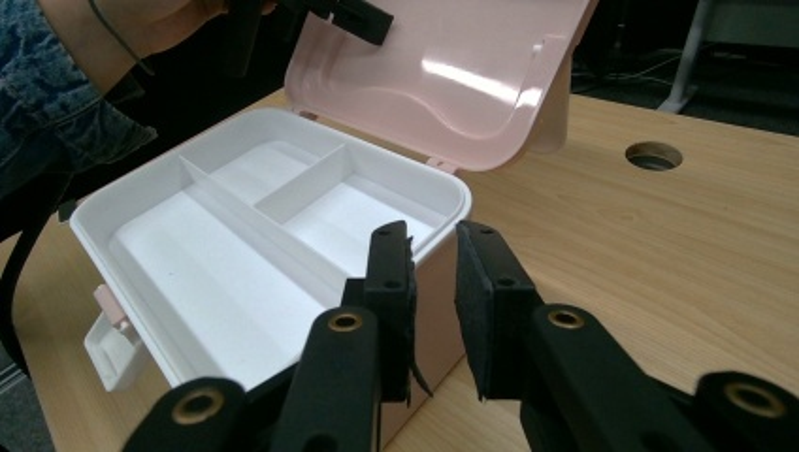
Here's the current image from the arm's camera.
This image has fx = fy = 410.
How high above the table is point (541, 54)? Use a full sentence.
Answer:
Relative to the table, the height of point (541, 54) is 160 mm.
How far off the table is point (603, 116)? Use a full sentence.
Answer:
Measured up from the table, point (603, 116) is at 0 mm.
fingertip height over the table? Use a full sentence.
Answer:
To bring its tips level with the table, the hand must descend 182 mm.
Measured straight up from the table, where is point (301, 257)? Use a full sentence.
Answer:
Relative to the table, the height of point (301, 257) is 107 mm.
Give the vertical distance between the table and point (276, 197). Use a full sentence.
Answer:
Relative to the table, the height of point (276, 197) is 123 mm.
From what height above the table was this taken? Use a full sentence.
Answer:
The camera is 264 mm above the table.
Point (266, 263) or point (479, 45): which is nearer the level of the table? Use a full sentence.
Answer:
Of point (266, 263) and point (479, 45), point (266, 263) is lower.
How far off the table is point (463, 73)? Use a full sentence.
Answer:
Measured up from the table, point (463, 73) is at 146 mm.
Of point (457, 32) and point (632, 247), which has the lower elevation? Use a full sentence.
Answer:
Of point (457, 32) and point (632, 247), point (632, 247) is lower.
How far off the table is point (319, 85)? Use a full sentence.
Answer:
Relative to the table, the height of point (319, 85) is 130 mm.
